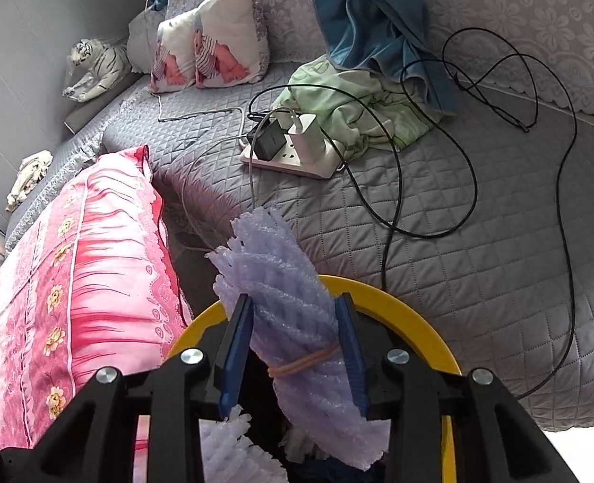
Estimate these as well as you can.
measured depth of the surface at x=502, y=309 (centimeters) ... 25.8
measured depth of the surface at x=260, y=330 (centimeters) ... 11.0
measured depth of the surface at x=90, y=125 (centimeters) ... 152.0
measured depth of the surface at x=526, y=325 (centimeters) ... 23.6
